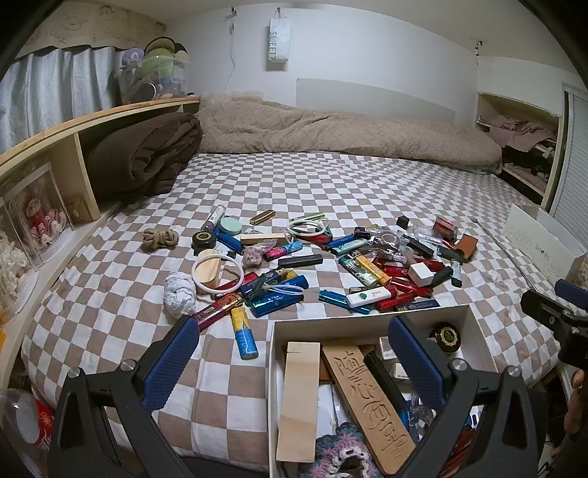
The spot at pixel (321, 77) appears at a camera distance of 1034 millimetres.
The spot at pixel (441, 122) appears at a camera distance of 1059 millimetres.
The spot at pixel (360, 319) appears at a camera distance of 228 millimetres.
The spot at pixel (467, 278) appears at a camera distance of 356 millimetres.
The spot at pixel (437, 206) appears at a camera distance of 619 millimetres.
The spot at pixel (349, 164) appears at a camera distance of 896 millimetres.
